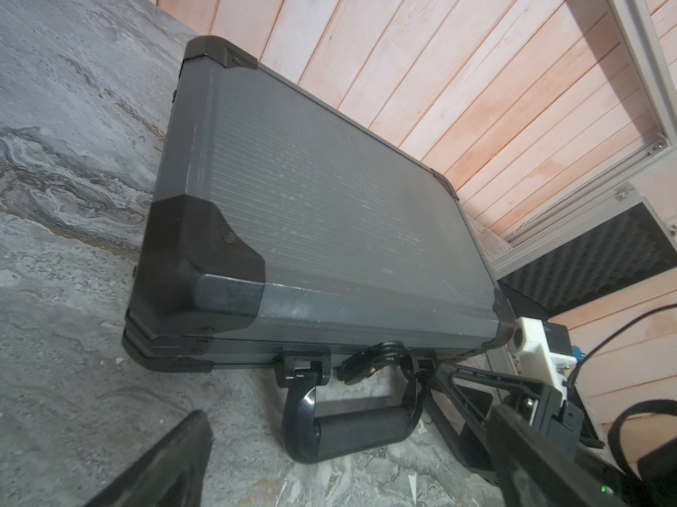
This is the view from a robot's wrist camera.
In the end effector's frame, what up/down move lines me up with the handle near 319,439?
Down by 9.2 centimetres
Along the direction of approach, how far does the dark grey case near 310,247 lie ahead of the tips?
8.3 centimetres
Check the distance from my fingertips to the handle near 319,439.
10.8 centimetres
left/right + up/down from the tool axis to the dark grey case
Left by 2.2 centimetres; up by 2.2 centimetres
